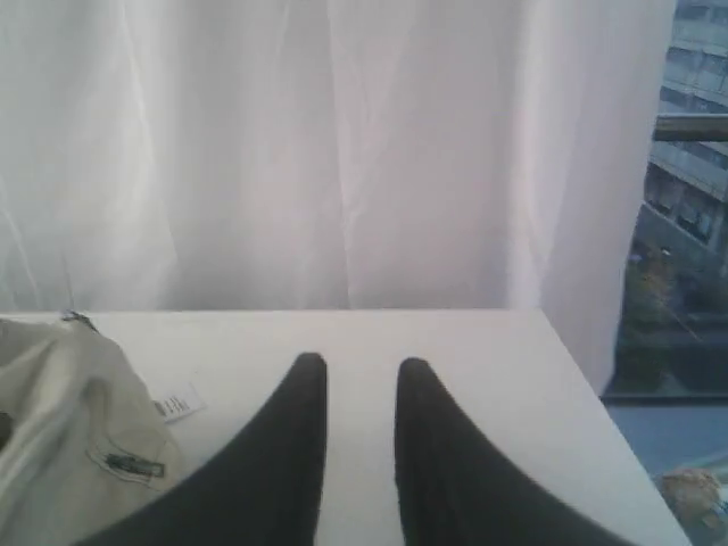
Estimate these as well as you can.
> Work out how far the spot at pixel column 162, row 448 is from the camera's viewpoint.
44.4 centimetres
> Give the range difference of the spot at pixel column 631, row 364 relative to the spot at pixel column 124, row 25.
153.4 centimetres
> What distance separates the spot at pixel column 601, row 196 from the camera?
81.4 centimetres
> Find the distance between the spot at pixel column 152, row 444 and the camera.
44.1 centimetres
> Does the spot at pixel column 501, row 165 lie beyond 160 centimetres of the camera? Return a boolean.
false
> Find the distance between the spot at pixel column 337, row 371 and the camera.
67.2 centimetres
